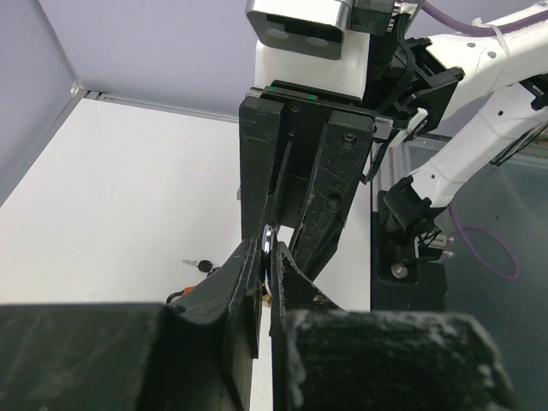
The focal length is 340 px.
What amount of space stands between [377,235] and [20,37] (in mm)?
796

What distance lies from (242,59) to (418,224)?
1.625 ft

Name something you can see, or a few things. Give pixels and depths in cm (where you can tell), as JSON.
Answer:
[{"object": "white table", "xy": [128, 188], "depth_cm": 67.0}, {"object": "padlock", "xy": [268, 238]}, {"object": "small key", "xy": [199, 265], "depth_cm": 58.8}]

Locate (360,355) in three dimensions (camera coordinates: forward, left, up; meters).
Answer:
(0.031, -0.008, -0.014)

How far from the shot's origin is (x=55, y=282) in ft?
1.816

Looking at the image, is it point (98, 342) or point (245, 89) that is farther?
point (245, 89)

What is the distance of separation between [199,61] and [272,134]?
658 millimetres

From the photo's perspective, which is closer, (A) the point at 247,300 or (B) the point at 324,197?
(A) the point at 247,300

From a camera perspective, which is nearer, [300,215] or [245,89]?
[300,215]

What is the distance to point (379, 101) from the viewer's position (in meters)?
0.245

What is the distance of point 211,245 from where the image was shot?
615 millimetres

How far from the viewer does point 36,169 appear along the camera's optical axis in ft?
2.225

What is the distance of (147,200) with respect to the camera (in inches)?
25.90

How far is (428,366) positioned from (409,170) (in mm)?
786

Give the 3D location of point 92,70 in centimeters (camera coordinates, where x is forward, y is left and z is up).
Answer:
(80.2, 44.9, 33.4)

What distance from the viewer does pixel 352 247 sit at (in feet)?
2.097

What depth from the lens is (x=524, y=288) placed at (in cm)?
62.1

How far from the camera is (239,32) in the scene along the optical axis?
672mm
